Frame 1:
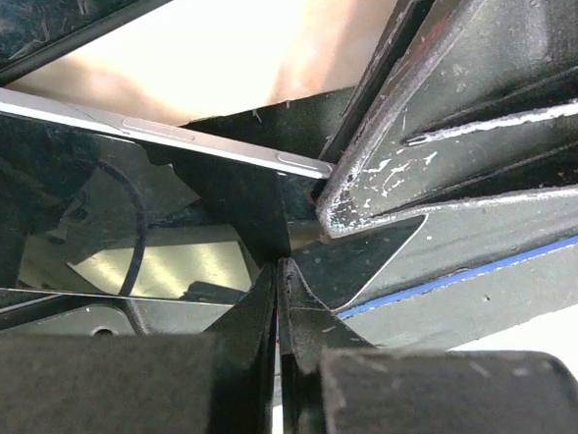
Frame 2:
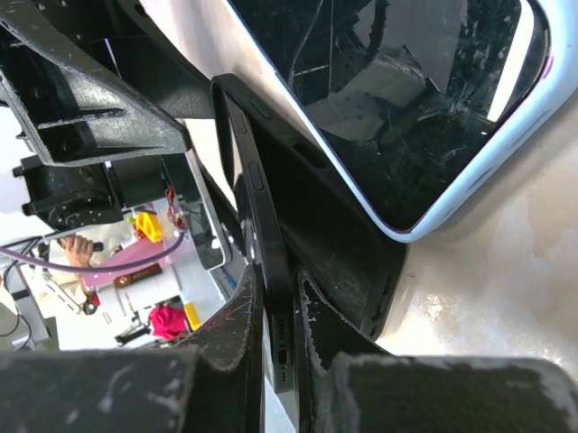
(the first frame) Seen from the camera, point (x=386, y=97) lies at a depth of 10 cm.
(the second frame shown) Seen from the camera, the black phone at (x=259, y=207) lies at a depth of 13 cm.
